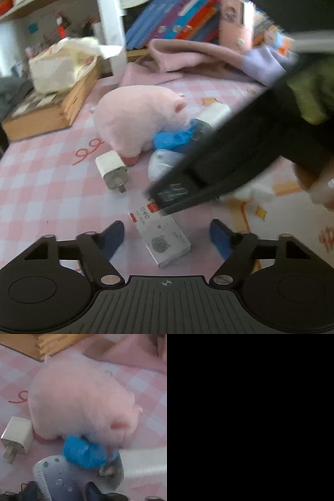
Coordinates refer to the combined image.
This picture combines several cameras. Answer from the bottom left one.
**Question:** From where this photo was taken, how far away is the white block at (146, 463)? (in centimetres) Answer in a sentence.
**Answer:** Relative to the camera, the white block at (146, 463) sits at a depth of 13.6 cm.

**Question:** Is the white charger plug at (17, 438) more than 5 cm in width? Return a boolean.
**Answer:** False

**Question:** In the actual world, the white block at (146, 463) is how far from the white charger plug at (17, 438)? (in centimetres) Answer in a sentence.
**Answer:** The segment joining the white block at (146, 463) and the white charger plug at (17, 438) has a length of 11.8 cm.

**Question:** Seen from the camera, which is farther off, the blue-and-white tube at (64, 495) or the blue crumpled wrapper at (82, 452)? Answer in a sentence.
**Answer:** Comparing the blue-and-white tube at (64, 495) with the blue crumpled wrapper at (82, 452), the object at greater depth is the blue crumpled wrapper.

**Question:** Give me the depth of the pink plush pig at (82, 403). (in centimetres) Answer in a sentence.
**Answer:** The camera is separated from the pink plush pig at (82, 403) by 15.3 cm.

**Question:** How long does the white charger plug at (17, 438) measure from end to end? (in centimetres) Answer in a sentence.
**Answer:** The physical length of the white charger plug at (17, 438) comes to roughly 4.9 cm.

